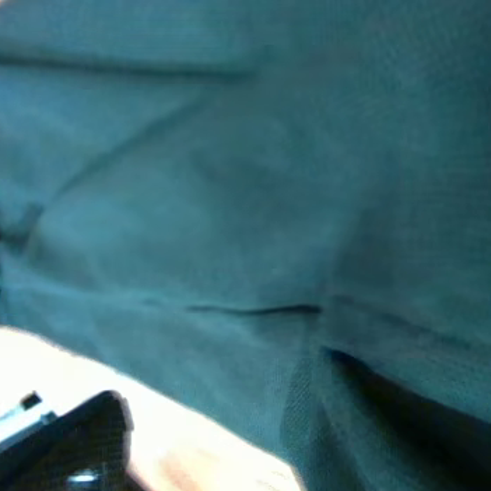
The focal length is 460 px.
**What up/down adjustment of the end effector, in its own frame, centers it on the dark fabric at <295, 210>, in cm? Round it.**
The gripper should go 4 cm up.

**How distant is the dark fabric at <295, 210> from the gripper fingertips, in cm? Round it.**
5 cm away.

